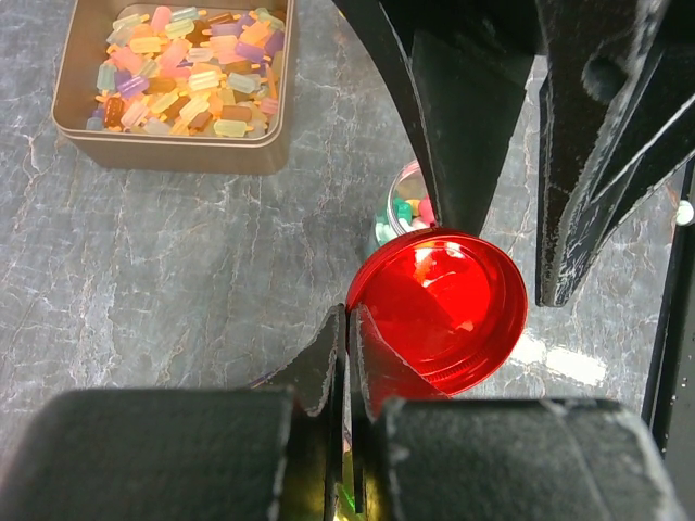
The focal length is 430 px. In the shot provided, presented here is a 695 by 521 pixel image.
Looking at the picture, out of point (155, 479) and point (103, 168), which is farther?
point (103, 168)

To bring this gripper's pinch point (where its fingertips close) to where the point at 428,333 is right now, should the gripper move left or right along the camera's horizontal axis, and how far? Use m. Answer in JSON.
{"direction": "right", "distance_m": 0.030}

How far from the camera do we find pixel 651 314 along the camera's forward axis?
0.374 m

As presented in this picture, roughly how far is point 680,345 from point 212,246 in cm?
41.9

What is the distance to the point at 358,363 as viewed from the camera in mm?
94

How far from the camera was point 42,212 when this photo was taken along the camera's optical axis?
37.5 centimetres

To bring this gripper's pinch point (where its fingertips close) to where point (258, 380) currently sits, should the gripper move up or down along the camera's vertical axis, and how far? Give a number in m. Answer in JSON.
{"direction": "down", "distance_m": 0.076}

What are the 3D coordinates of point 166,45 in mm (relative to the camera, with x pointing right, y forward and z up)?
(-184, 413, 213)

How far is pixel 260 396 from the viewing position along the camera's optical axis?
3.6 cm

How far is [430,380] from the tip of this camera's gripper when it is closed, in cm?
4.1

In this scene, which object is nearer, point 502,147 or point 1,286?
point 502,147

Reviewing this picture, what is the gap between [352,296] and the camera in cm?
14.2

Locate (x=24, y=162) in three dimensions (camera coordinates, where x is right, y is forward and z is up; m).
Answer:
(-0.302, 0.386, 0.092)

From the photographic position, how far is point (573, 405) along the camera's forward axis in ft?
0.111

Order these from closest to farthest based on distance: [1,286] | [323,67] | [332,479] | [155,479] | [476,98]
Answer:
[155,479] < [332,479] < [476,98] < [1,286] < [323,67]

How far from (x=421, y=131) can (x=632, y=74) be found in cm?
6.2

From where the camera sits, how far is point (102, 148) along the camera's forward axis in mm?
351

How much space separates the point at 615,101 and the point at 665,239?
0.389 m

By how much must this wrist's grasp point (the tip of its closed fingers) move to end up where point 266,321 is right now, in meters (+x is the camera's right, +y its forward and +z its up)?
(-0.072, 0.210, -0.032)

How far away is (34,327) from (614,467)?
16.92 inches

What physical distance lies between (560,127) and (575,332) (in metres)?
0.319

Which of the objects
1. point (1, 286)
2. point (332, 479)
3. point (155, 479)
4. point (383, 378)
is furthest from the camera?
point (1, 286)

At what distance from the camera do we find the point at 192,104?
392 mm

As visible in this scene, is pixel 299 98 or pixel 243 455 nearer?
pixel 243 455

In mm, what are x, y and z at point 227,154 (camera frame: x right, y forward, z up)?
(-106, 355, 90)

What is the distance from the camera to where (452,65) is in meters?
0.126

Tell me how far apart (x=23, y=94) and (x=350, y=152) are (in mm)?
318
